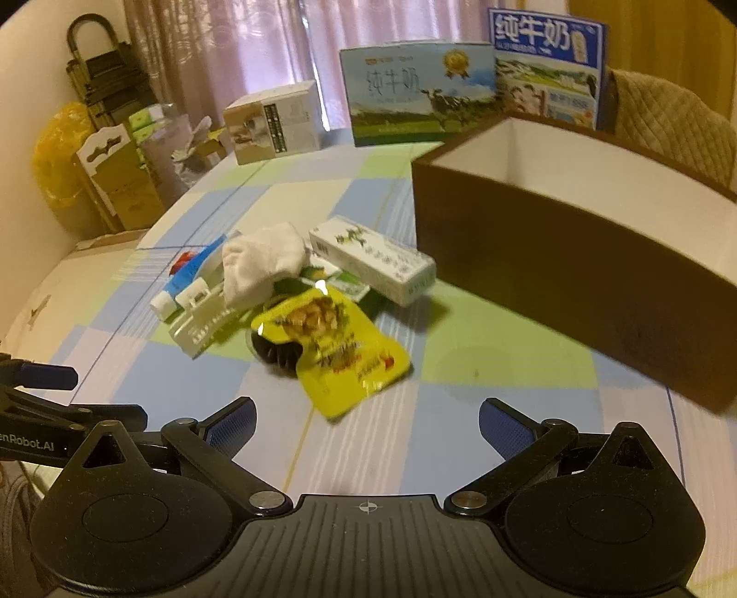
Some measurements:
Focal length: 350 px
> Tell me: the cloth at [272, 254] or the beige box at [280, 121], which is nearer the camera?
the cloth
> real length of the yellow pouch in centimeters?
10.2 centimeters
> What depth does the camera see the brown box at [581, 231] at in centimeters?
19.8 centimeters
